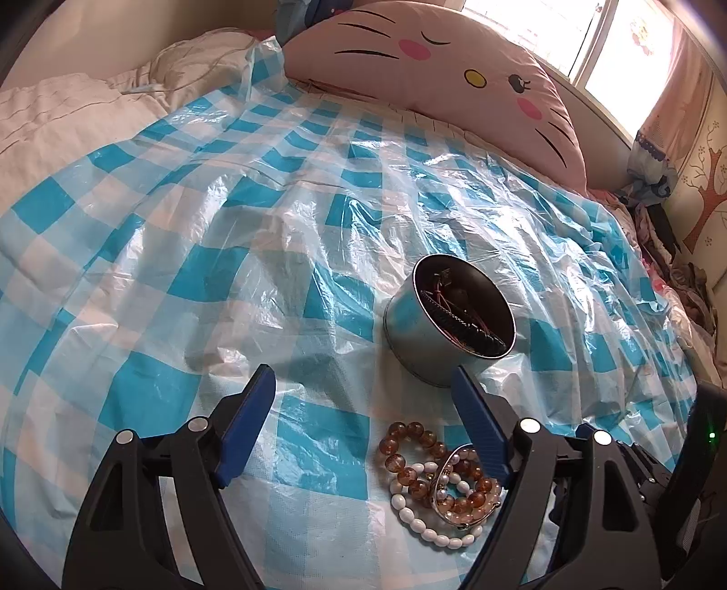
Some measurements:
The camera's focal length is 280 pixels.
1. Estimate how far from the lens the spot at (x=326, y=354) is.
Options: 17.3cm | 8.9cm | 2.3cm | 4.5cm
17.3cm
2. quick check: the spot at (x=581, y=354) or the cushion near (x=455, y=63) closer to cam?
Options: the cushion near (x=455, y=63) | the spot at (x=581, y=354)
the spot at (x=581, y=354)
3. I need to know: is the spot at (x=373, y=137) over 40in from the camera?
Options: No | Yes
No
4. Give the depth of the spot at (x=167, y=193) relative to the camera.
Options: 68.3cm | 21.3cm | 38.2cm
21.3cm
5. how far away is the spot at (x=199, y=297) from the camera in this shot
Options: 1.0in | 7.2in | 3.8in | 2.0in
7.2in
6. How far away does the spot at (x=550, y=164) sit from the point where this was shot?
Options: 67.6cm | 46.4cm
67.6cm
